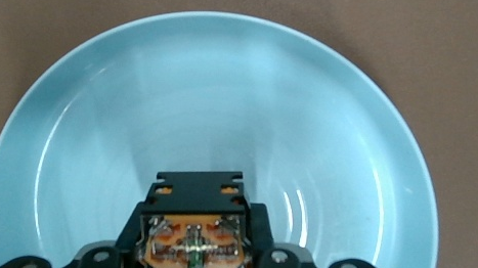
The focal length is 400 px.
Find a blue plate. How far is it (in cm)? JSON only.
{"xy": [198, 90], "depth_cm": 16.9}
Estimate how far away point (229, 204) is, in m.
0.134
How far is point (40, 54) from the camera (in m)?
0.176
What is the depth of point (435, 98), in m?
0.168
